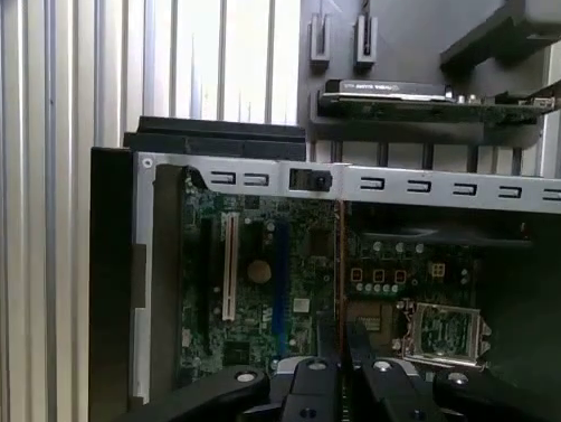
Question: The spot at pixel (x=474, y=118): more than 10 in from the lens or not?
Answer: Yes.

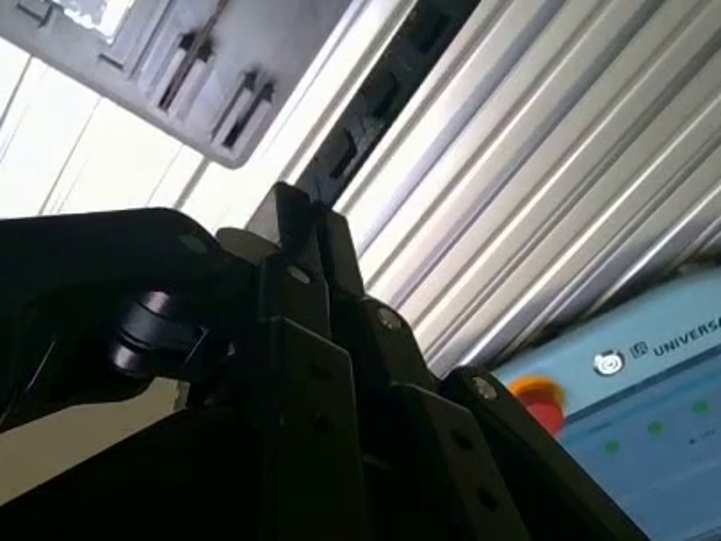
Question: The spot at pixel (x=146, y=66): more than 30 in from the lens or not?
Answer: No.

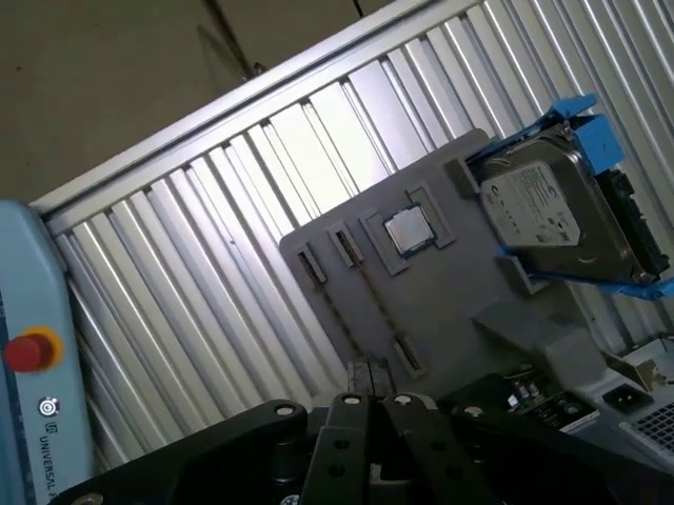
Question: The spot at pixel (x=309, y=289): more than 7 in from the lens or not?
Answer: Yes.

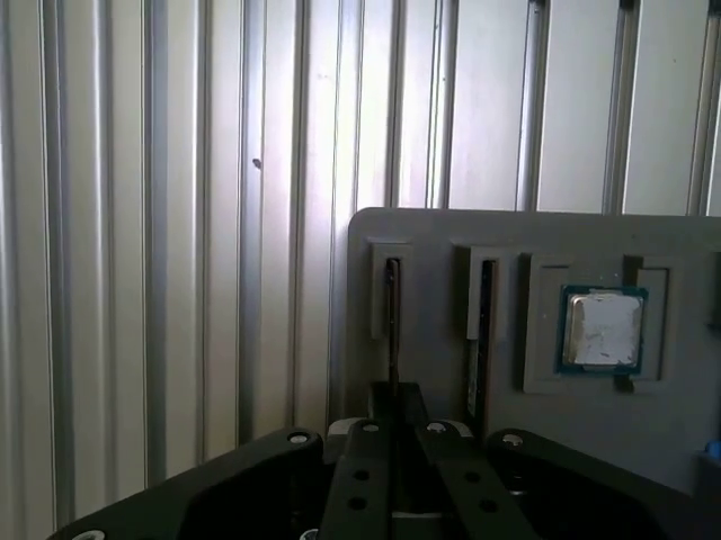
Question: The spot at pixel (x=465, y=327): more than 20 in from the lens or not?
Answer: No.

